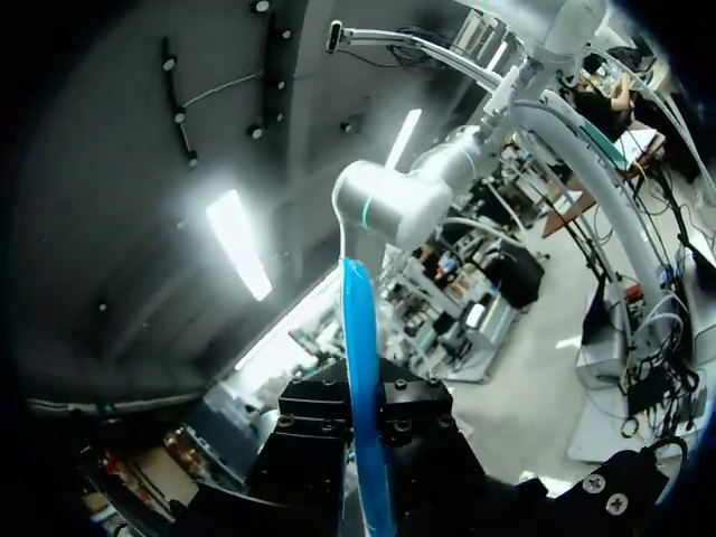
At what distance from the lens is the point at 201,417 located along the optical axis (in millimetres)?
1229

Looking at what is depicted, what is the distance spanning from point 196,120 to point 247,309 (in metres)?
4.101

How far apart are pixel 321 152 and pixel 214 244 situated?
6.066 ft

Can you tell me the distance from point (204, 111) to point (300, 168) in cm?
134.9

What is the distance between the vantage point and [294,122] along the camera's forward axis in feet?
6.059

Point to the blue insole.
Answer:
(358, 358)

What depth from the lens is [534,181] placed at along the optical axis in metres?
2.891

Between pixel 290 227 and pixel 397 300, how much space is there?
2126mm

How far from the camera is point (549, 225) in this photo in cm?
81.6

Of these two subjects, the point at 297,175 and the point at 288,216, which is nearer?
the point at 297,175

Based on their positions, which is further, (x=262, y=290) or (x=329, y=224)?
(x=329, y=224)

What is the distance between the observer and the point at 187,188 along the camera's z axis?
1.678 metres

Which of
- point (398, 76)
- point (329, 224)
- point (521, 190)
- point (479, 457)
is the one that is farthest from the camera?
point (329, 224)

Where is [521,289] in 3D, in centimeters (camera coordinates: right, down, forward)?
(135.5, 12.2, 171.9)

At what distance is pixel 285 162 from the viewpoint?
2321mm

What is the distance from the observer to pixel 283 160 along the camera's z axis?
7.586ft

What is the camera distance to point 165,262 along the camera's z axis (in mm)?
2030

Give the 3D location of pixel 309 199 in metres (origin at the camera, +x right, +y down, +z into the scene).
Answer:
(-0.854, -1.162, 3.460)
